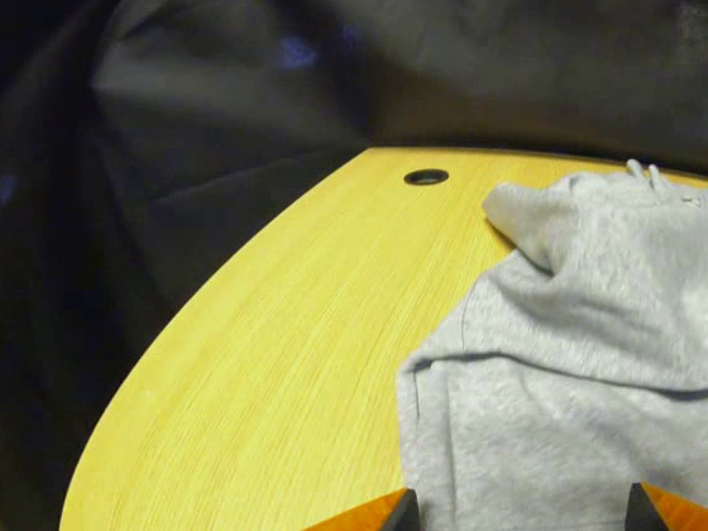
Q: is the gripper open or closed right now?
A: it's open
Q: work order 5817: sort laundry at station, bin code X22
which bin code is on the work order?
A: the bin code on the work order is X22.
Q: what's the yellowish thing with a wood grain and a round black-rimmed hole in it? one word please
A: table
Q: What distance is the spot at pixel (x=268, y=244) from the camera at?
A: ~16.2 inches
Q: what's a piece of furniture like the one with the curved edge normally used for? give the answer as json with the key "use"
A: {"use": "holding things up on a flat surface"}
